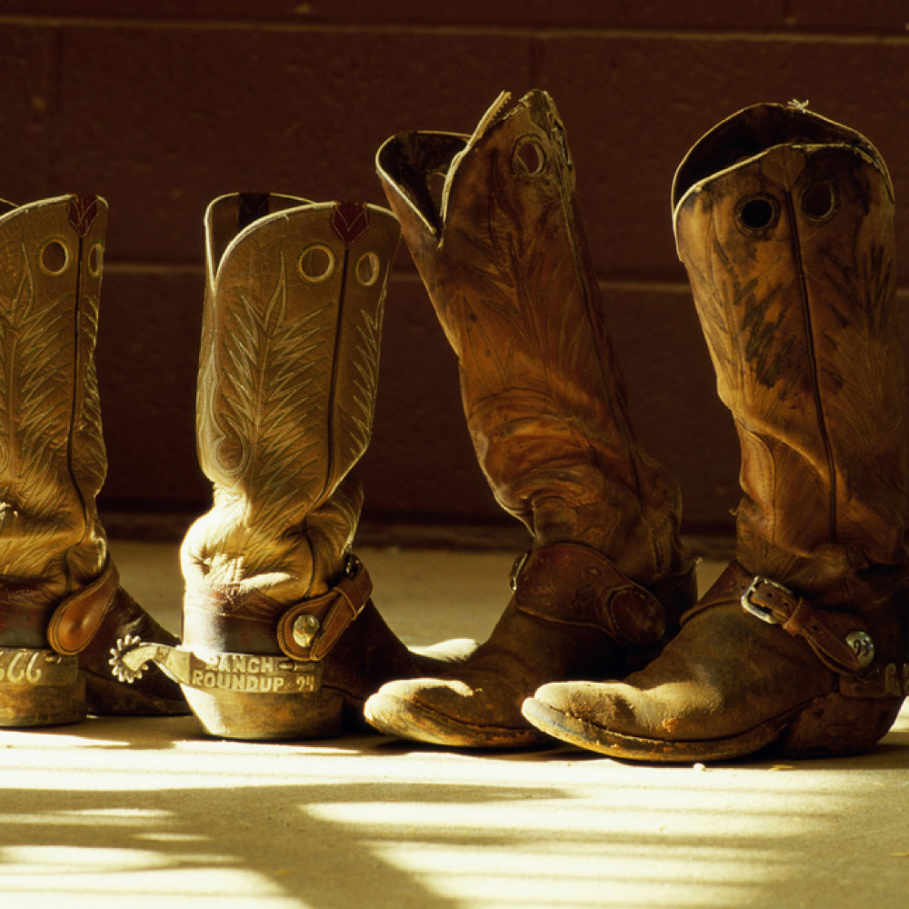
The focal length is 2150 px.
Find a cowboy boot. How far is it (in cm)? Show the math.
Pixel: (534, 423)
Edge pixels: (497, 100), (538, 736)
Size in pixels = √((538 − 497)² + (736 − 100)²) = 637 px
Actual size ≈ 41.8 cm
Depth = focal length × actual size ÷ size in pixels = 2150 × 41.8 ÷ 637 = 141.1 cm
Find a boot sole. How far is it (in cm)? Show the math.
Pixel: (774, 735)
Edge pixels: (537, 727), (892, 724)
Size in pixels = √((892 − 537)² + (727 − 724)²) = 355 px
Actual size ≈ 21.5 cm
Depth = focal length × actual size ÷ size in pixels = 2150 × 21.5 ÷ 355 = 130.2 cm
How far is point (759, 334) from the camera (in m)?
1.294
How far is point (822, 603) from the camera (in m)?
1.320
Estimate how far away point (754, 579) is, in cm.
132.1
